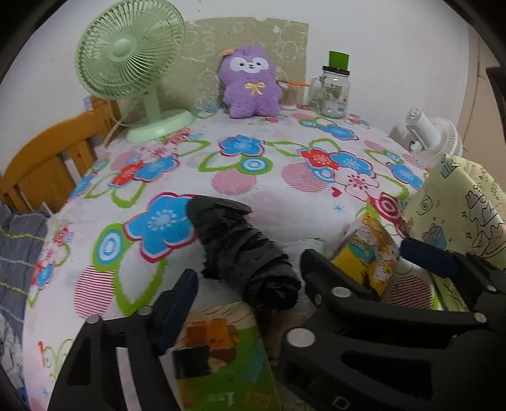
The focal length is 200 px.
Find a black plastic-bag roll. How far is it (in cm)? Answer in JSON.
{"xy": [241, 257], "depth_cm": 11.8}
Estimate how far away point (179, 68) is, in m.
0.372
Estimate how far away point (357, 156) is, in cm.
28.1
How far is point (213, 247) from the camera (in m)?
0.133
